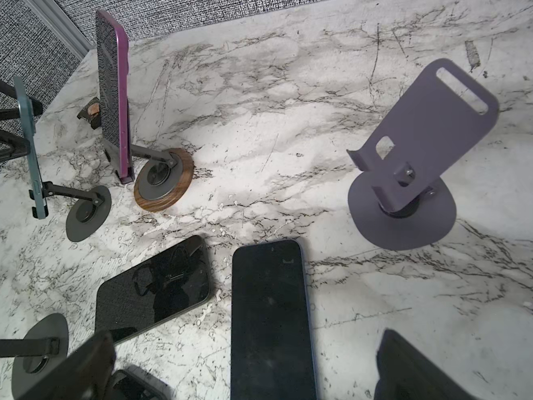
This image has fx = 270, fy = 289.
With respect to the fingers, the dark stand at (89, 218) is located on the left.
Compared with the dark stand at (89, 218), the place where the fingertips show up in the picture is lower.
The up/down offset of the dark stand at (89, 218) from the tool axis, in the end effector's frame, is 13 centimetres down.
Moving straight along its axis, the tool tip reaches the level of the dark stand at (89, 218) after 29 centimetres.
